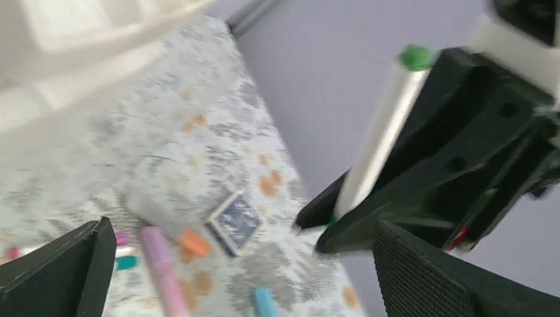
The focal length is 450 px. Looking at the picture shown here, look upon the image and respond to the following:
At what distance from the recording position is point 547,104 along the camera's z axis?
0.211m

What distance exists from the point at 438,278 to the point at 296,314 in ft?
1.878

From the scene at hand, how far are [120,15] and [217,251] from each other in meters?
0.352

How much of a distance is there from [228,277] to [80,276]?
0.471 meters

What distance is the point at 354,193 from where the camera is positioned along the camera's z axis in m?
0.221

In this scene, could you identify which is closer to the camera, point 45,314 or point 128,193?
point 45,314

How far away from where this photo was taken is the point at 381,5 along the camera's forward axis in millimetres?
806

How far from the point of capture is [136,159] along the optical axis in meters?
0.544

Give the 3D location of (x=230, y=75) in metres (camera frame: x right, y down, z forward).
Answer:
(-0.093, -0.153, 0.819)

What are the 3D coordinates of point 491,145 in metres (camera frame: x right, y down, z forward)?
(0.097, -0.006, 0.211)

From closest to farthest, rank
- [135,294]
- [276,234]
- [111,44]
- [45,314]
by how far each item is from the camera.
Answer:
[45,314]
[111,44]
[135,294]
[276,234]

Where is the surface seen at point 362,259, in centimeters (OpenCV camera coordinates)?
(15.6, 19.3, 86.0)

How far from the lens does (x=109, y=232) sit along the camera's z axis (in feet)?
0.456

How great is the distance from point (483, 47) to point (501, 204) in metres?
0.082

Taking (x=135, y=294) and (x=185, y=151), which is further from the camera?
(x=185, y=151)

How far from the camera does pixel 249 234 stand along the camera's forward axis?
615 mm

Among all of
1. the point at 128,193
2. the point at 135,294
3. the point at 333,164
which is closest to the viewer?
the point at 135,294

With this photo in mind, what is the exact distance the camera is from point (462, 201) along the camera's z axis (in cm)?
23.6

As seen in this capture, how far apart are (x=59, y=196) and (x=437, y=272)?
0.427 metres

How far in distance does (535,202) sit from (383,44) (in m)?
0.358

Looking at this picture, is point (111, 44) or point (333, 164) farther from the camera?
point (333, 164)

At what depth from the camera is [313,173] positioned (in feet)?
2.917

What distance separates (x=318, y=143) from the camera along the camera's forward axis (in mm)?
886
